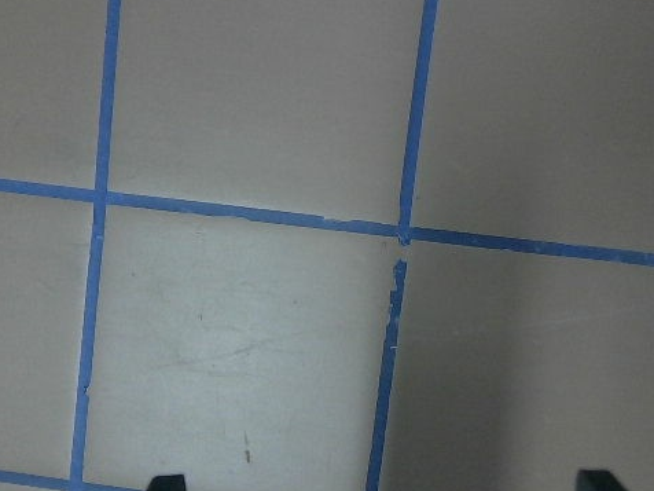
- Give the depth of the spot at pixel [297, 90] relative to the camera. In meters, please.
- 0.489 m
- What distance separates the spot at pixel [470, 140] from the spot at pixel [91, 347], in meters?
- 0.340 m
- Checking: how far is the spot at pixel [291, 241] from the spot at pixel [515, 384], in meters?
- 0.208 m
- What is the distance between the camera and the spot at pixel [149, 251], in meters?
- 0.503 m
